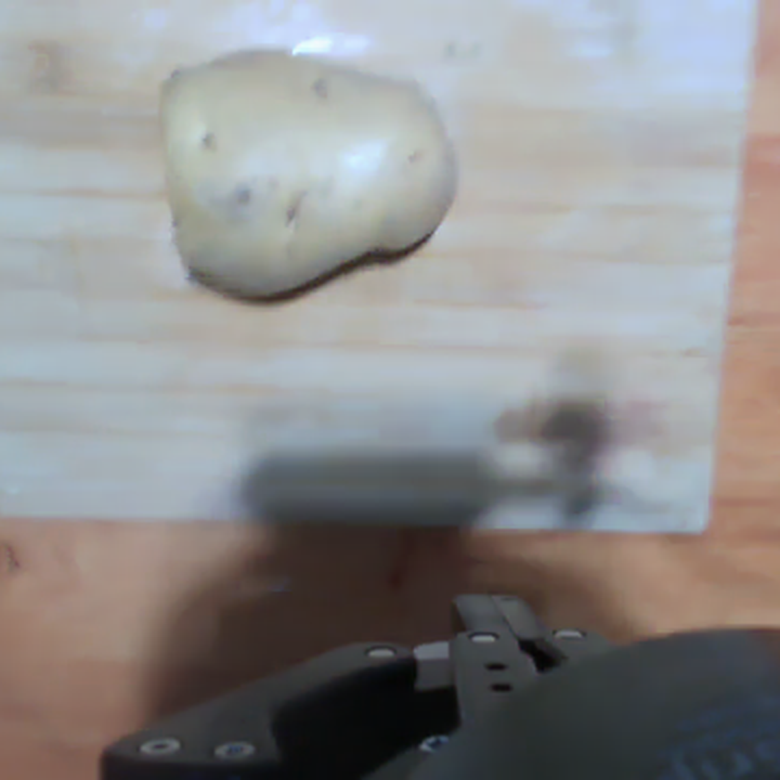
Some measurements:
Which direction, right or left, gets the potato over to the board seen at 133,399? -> Left
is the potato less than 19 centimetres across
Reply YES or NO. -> YES
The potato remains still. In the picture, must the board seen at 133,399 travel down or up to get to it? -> Up
